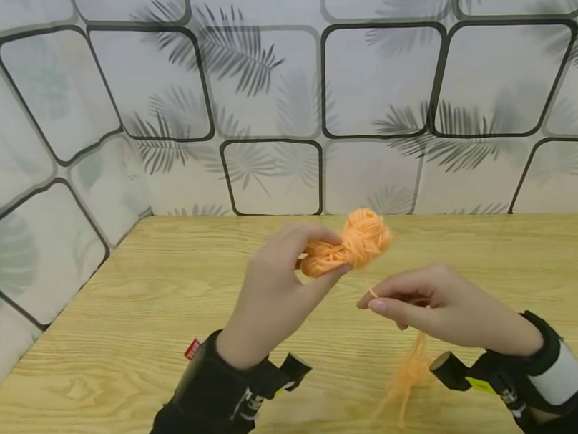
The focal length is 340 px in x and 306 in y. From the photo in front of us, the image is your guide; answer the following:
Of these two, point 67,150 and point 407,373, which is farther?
point 67,150

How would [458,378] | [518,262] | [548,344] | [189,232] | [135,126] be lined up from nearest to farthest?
[548,344] → [458,378] → [518,262] → [135,126] → [189,232]

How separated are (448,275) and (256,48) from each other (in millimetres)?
484

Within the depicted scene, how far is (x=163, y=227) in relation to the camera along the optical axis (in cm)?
73.9

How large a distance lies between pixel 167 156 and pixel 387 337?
523mm

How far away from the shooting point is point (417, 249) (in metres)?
0.62

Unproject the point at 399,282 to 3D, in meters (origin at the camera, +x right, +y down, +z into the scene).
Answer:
(0.090, 0.059, 0.273)

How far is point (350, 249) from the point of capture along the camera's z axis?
296 mm

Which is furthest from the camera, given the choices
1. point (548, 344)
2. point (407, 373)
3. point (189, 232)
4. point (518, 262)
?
point (189, 232)

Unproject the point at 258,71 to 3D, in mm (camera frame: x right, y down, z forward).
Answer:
(-49, -264, 569)

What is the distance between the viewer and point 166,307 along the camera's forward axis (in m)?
0.55

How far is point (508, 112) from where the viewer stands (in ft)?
1.88

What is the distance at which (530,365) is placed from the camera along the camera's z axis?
0.775 ft

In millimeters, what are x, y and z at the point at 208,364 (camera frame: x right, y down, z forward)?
(-59, 122, 262)

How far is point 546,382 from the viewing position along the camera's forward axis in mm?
233

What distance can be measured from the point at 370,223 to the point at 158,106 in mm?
476

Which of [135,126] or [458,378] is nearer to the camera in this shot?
[458,378]

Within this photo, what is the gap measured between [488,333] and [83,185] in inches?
24.87

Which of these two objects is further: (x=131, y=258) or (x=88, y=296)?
(x=131, y=258)

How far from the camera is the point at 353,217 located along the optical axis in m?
0.32

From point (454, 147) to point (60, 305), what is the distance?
2.367ft

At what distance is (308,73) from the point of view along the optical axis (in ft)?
1.84

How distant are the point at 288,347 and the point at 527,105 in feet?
1.93
